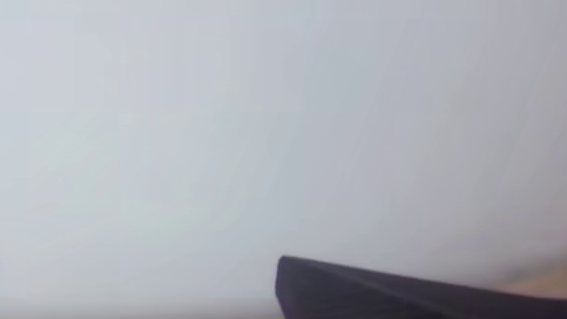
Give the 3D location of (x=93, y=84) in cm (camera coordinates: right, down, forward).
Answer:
(-28.9, -11.6, 71.7)

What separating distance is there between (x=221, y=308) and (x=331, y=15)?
0.526 meters

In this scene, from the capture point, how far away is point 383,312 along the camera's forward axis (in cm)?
7.9

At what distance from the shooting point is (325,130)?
32.54 inches

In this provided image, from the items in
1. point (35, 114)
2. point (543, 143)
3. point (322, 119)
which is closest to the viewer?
point (35, 114)

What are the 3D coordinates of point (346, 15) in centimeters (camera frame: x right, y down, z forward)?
(11.3, -23.3, 79.9)

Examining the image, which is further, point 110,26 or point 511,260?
point 511,260

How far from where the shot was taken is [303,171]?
830 millimetres

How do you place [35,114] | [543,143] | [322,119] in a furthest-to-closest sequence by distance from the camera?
[543,143] > [322,119] > [35,114]

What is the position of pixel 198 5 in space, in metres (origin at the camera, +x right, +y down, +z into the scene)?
(-0.124, -0.238, 0.735)

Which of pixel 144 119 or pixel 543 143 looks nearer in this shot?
pixel 144 119

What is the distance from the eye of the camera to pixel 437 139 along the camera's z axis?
0.888m

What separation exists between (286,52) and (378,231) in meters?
0.357

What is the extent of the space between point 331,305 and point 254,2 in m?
0.718

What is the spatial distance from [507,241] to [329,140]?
48.5 cm

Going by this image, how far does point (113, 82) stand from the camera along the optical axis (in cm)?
72.5

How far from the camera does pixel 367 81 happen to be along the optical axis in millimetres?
830

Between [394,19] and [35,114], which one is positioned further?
[394,19]

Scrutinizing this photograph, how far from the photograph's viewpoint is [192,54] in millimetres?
747

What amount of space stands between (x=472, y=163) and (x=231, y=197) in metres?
0.472

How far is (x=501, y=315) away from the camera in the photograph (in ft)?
0.206

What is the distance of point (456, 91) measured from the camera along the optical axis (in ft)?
2.892

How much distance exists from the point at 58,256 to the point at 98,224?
0.092 meters
